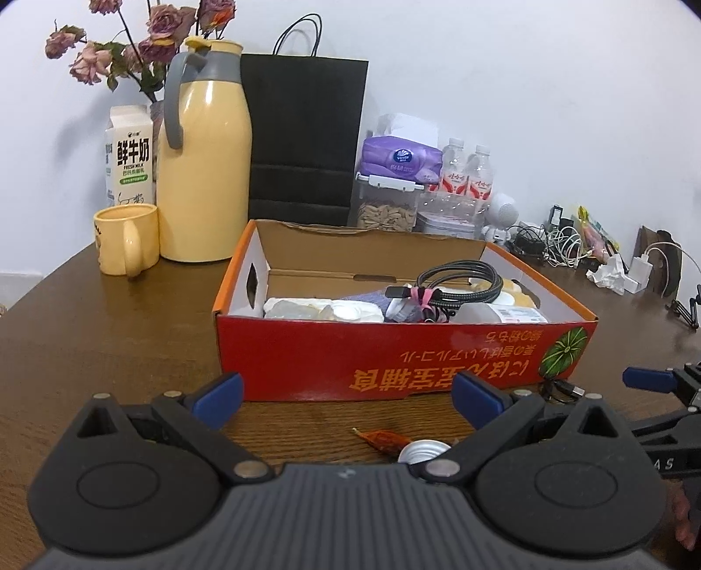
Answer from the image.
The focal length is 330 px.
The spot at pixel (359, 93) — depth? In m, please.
The camera is 0.469 m from the spot at pixel (359, 93).

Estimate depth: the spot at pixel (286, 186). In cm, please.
I'd estimate 53.2 cm.

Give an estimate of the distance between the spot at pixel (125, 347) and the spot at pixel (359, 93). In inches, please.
Straight line: 19.4 in.

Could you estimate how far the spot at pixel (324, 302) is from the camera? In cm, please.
Estimated at 33.0 cm.

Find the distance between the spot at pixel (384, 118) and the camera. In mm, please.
Depth: 566 mm.

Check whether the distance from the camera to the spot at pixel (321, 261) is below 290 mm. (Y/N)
N

